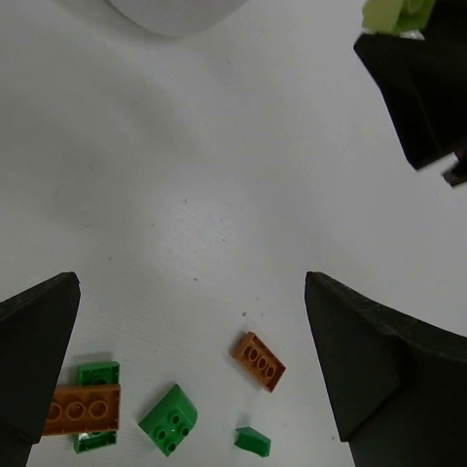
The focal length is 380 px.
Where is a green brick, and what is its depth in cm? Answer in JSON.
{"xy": [169, 422], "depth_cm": 31.8}
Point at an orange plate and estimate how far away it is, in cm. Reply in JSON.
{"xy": [81, 409], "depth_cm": 27.8}
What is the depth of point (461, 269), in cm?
67.0
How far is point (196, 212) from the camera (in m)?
0.354
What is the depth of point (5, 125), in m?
0.264
